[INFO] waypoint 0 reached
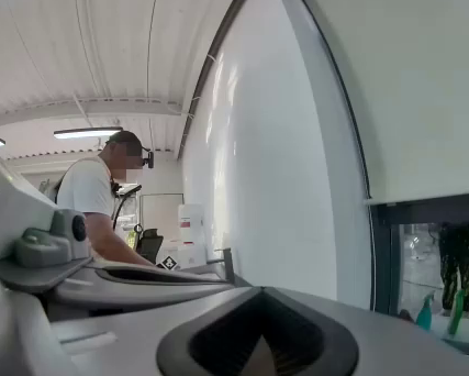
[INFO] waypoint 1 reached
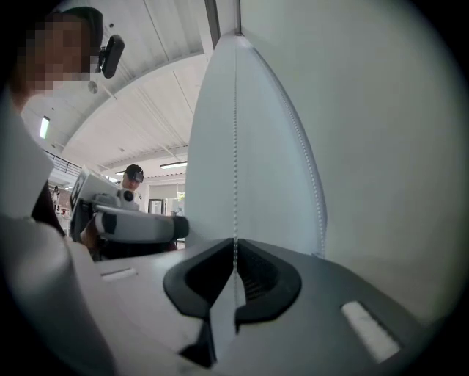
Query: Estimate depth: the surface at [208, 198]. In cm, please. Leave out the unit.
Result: 15.7
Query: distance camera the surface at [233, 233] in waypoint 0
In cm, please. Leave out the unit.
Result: 99.4
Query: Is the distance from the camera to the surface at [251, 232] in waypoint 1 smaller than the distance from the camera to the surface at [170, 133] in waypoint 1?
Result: Yes
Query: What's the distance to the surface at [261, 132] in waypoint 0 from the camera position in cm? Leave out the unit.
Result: 69.9
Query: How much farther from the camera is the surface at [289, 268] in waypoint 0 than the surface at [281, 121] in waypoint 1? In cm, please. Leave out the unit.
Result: 32.1
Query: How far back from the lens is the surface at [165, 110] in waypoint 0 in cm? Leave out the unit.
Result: 259.0
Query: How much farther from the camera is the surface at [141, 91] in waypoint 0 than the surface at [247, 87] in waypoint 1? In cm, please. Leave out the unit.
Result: 202.3
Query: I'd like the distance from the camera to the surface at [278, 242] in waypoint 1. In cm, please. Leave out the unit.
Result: 14.4
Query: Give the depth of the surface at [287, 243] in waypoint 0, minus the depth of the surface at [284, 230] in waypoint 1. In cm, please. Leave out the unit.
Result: 37.7
